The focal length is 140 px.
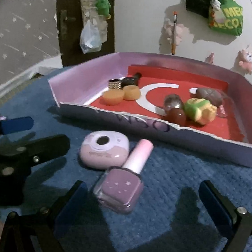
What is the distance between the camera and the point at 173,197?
10.5cm

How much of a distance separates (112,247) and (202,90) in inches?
10.91

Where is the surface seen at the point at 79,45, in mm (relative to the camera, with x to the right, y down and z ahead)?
(-402, -677, 956)

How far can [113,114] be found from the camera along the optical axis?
0.482ft

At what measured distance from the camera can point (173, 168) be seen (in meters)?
0.129

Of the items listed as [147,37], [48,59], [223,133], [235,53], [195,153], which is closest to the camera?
[195,153]

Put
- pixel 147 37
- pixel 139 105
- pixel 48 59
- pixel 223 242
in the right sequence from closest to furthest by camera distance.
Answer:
pixel 223 242 → pixel 139 105 → pixel 48 59 → pixel 147 37

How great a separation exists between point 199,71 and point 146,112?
0.183 meters

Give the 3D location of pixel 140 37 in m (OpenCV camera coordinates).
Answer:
(0.122, -0.967, 1.259)

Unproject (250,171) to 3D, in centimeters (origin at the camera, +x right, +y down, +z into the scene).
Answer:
(15.0, 5.1, 10.7)

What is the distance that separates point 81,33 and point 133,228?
1247 millimetres

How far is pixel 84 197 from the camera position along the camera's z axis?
0.097 m

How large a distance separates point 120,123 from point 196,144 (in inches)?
3.50

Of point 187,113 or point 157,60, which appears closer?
point 187,113

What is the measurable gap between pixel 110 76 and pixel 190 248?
1.199 ft

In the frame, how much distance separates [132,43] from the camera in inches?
52.74

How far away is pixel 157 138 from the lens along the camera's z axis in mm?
151

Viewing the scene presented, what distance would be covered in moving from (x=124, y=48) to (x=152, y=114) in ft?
4.939

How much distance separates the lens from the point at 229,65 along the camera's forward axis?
979 millimetres

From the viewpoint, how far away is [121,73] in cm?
36.8

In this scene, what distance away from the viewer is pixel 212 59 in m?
1.011

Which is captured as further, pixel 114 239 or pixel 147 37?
pixel 147 37
